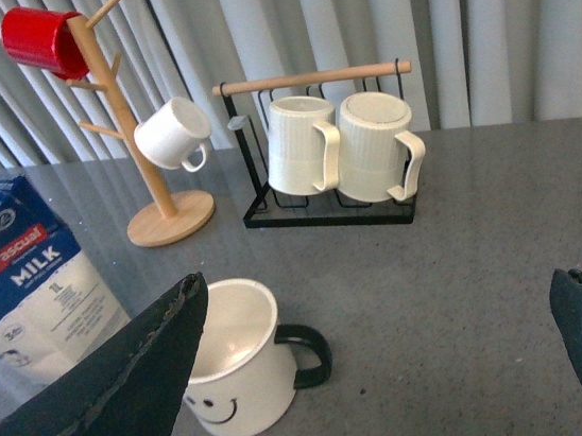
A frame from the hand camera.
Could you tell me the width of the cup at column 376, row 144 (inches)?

3.4

